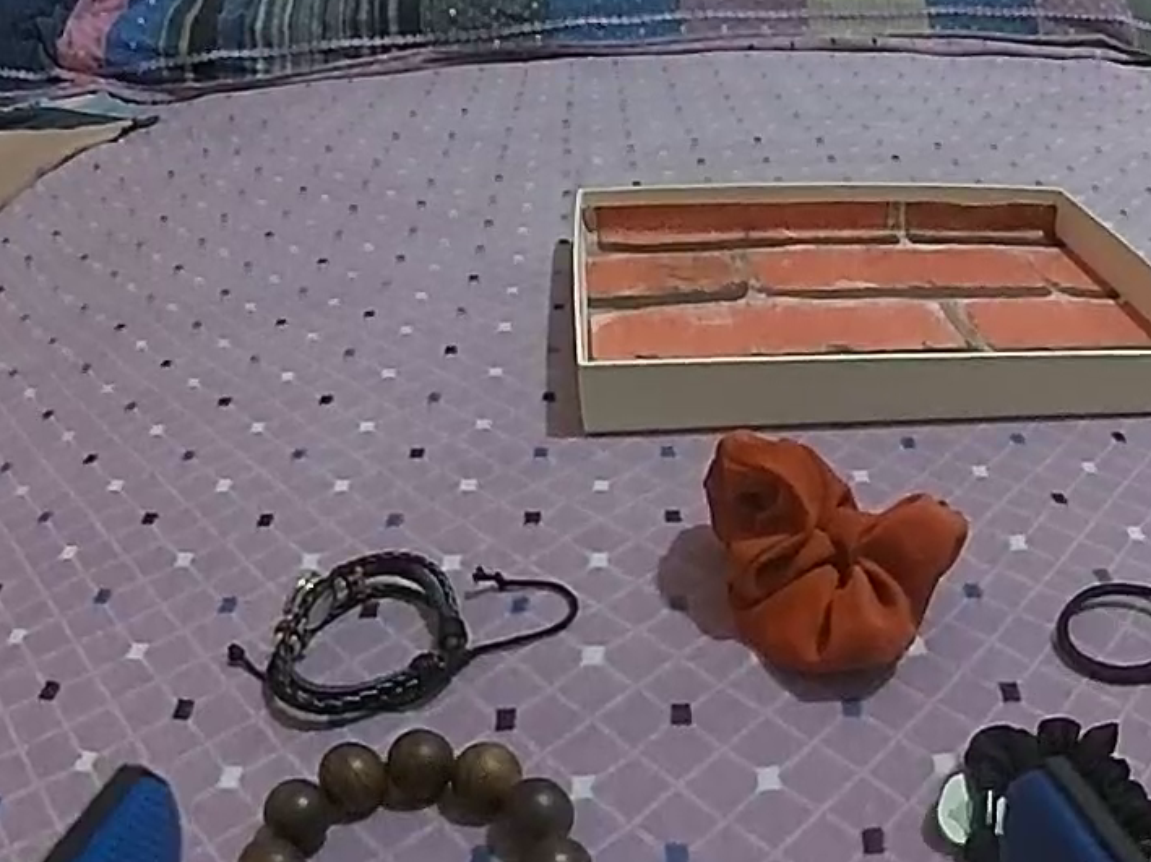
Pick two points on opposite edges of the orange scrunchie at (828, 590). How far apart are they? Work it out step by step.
True size: about 7.8 cm
Edges: (711, 521), (924, 610)
Size in the image = sqrt((924 - 711)^2 + (610 - 521)^2) = 231 px
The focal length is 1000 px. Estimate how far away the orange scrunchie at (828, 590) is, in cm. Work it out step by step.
Distance from the camera = focal length * true size / size in the image = 1000 * 7.8 / 231 = 33.8 cm
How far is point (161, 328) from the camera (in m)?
0.566
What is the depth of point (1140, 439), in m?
0.415
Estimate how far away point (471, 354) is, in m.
0.510
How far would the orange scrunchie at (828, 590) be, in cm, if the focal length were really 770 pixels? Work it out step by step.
Distance from the camera = focal length * true size / size in the image = 770 * 7.8 / 231 = 26.0 cm
